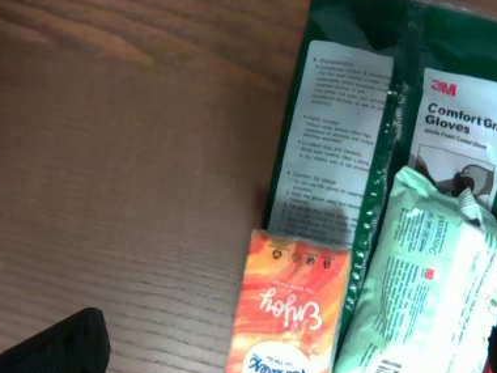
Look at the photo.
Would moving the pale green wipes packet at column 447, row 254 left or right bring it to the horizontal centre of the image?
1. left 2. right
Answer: 1. left
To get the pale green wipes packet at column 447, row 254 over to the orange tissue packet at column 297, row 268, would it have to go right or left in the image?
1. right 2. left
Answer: 2. left
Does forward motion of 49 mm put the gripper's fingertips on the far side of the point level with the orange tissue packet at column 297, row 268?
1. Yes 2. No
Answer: 2. No
